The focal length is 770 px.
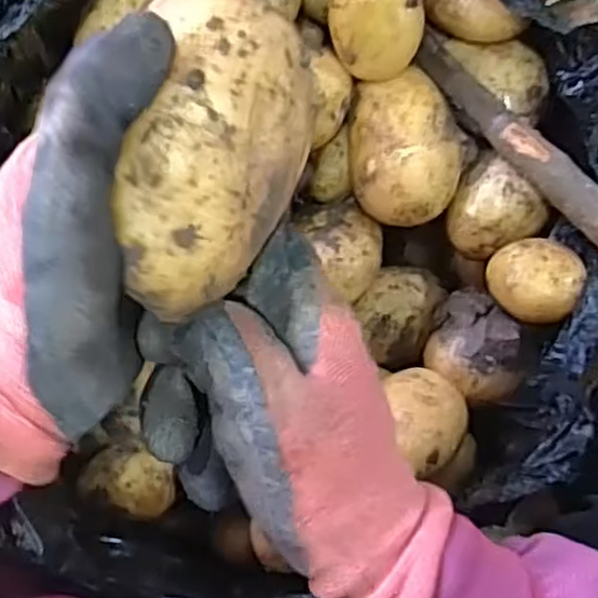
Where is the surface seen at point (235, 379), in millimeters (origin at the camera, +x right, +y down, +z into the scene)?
(-21, 26, 244)

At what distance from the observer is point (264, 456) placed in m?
0.240

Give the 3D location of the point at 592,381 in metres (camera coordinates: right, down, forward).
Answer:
(0.177, 0.051, 0.500)

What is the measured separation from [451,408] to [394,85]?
8.52 inches

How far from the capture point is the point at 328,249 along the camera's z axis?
0.507 meters

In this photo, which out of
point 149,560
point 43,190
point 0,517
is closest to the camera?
point 43,190

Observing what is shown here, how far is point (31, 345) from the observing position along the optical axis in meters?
0.216

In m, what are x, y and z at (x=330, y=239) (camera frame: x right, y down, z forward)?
(0.019, -0.039, 0.511)

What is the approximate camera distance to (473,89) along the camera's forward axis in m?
0.523

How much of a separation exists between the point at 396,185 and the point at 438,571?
0.317 meters

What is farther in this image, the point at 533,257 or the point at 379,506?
the point at 533,257

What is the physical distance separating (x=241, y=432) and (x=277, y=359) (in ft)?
0.084

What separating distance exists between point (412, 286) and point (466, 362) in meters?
0.066

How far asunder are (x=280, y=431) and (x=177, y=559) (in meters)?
0.295

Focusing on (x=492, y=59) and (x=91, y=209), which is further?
(x=492, y=59)

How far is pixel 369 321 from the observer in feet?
1.797

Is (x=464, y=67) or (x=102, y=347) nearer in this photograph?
(x=102, y=347)

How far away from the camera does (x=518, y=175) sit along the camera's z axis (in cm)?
51.2

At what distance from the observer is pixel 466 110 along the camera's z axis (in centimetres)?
52.9

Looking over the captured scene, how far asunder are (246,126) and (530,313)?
1.068 ft

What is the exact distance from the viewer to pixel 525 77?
20.55 inches

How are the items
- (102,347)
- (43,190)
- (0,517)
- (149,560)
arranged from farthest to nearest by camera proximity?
(149,560), (0,517), (102,347), (43,190)

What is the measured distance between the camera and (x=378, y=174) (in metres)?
0.525
